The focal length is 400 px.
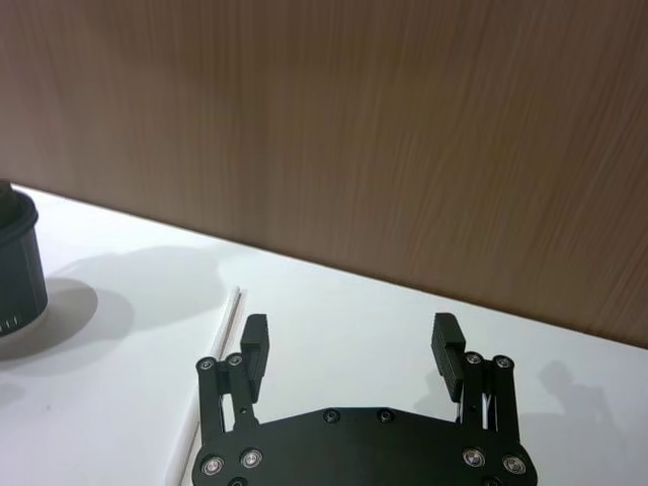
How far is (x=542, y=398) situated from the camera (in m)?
0.306

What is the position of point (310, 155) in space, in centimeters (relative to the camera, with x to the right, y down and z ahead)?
(-1.3, -7.8, 35.9)

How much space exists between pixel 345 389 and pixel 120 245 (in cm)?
27.9

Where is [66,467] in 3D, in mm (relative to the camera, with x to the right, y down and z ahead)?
(-148, 129, 226)

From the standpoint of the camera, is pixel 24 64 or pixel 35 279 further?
pixel 24 64

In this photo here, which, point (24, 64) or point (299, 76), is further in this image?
point (24, 64)

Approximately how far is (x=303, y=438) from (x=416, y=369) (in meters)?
0.231

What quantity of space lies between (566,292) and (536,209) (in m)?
0.090

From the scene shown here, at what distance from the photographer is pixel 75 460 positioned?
0.230m

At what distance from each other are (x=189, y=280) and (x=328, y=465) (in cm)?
30.8

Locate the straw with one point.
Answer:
[218, 350]

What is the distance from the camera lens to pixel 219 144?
38.1 cm

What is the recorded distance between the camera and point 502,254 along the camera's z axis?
355 mm

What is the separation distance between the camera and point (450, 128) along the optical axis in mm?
313

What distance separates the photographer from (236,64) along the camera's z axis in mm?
335

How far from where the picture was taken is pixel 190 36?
334 millimetres

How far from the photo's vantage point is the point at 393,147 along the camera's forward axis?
0.334 m

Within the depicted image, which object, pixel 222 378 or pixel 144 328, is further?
pixel 144 328
